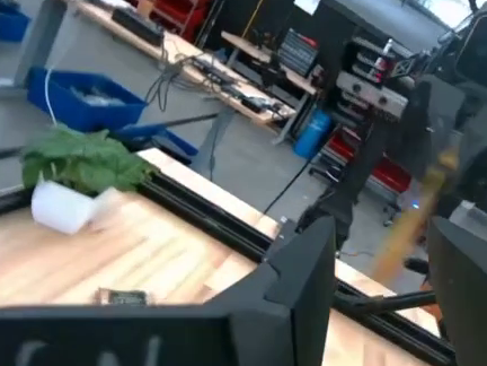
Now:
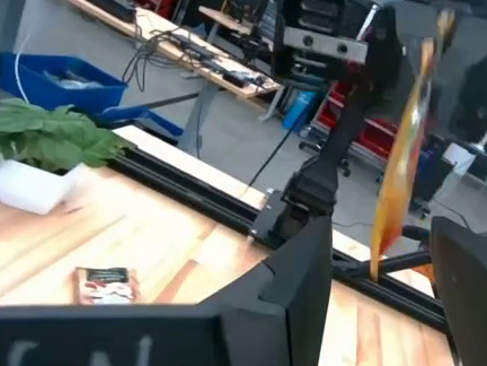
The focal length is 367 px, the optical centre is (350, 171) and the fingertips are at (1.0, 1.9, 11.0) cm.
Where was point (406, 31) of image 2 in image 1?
[437, 107]
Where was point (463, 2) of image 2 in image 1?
out of view
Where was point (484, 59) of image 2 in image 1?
out of view
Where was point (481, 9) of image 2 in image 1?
out of view
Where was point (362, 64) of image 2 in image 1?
[397, 118]
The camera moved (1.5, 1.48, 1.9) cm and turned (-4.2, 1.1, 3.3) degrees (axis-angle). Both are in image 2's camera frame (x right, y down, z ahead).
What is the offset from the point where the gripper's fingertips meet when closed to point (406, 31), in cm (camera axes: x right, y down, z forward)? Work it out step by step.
Same point in image 1: (437, 107)
Lens distortion: small
With the camera's turn undone = (437, 107) rotated by (4.2, -1.1, -3.3) degrees = (426, 74)
Disparity in y = 74 − 31 = 43 px
Pixels from centre = 74 − 171 = -97 px
Depth = (focal length × move down − pixels from centre × move ahead) / disparity = (367 × 1.48 − (-97) × 1.9) / 43 = (543.16 − (-184.3)) / 43 = 727.46 / 43 = 16.9 cm
Right of the camera = (x − centre x) × depth / focal length = (406 − 350) × 16.9 / 367 = 2.6 cm
Down from the camera = (y − centre y) × depth / focal length = (31 − 171) × 16.9 / 367 = -6.4 cm
From the fingertips = (right, down, depth) − fingertips = (2.6, -6.4, 16.9) − (1.0, 1.9, 11.0) = (1.6, -8.3, 5.9) cm
If I closed now, would that point be between the fingertips? no
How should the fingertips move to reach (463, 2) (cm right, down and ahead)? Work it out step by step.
Same point in image 1: out of view, so can't triangulate
Estimated depth ≈ 20.4 cm
Right of the camera ≈ 6.4 cm
Down from the camera ≈ -9.5 cm
From the fingertips = (right, down, depth) − fingertips = (6.4, -9.5, 20.4) − (1.0, 1.9, 11.0) = (5.4, -11.4, 9.4) cm
If I closed now, would that point be between the fingertips? no
